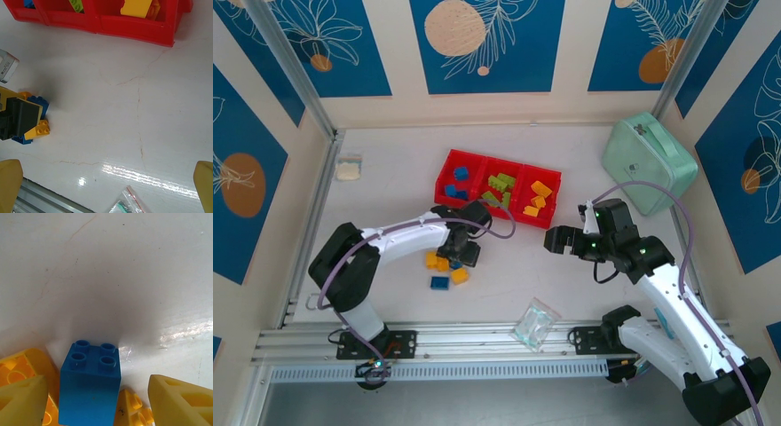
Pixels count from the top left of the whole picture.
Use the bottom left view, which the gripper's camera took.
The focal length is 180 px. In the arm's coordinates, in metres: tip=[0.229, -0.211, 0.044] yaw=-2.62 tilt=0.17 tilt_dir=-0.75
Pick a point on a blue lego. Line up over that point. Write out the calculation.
Blue lego: pixel (90, 384)
Going straight down, the gripper lands at: (97, 384)
Offset right in the picture ≈ -0.003 m
Offset up in the picture ≈ 0.004 m
Picture right, in the arm's axes = (cos(yaw), sin(yaw)) = (cos(-2.62), sin(-2.62)) = (-0.867, -0.498)
Picture up, in the arm's axes = (-sin(yaw), cos(yaw)) = (0.498, -0.867)
Move = offset right × picture right + offset up × picture up = -0.003 × (-0.867, -0.498) + 0.004 × (0.498, -0.867) = (0.005, -0.002) m
Goal = tip + move = (0.229, -0.211) + (0.005, -0.002) = (0.234, -0.213) m
Distance to move = √(0.005² + (-0.002)²) = 0.005 m
Lined up already (within 0.02 m)? 0.005 < 0.02, so yes
